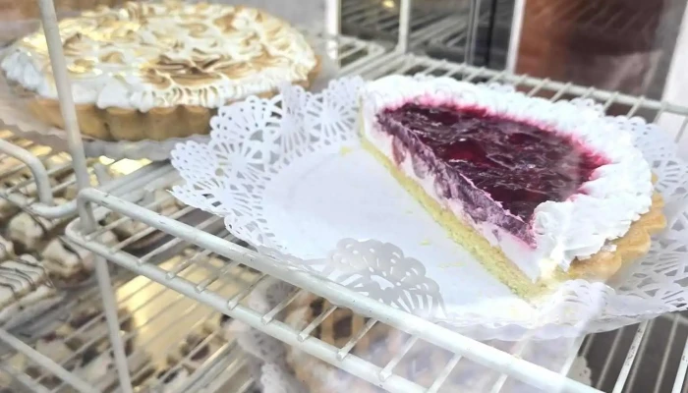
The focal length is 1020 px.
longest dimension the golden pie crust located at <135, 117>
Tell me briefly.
Looks like 20.8cm.

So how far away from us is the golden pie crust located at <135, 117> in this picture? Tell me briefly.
Its depth is about 78.0cm.

